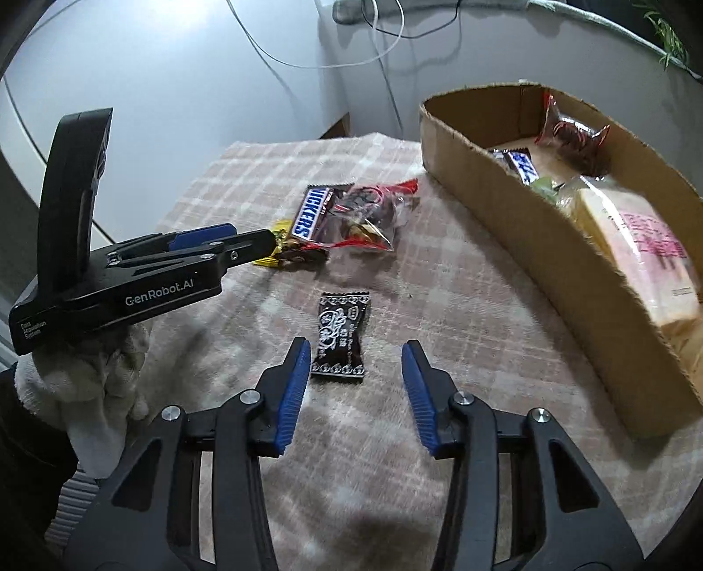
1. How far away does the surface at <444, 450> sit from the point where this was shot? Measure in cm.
5.7 cm
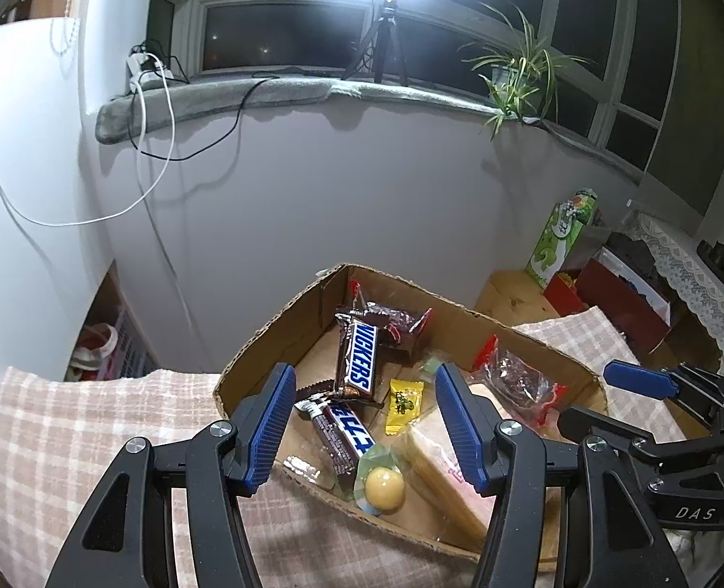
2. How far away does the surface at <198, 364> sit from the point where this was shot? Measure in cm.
78.2 cm
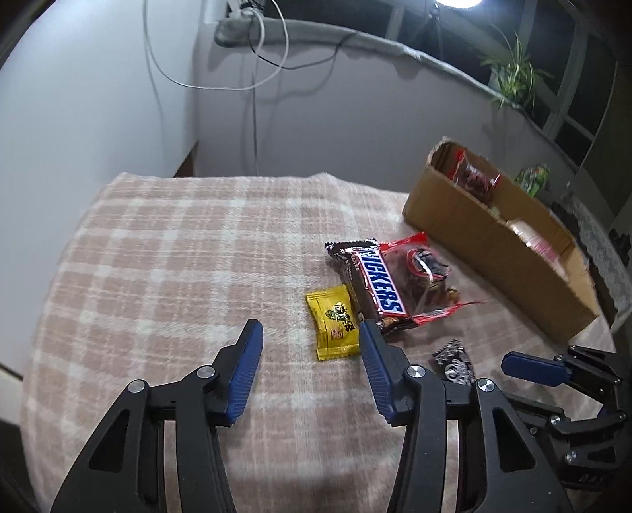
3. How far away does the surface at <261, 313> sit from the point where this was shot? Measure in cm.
14.2 cm
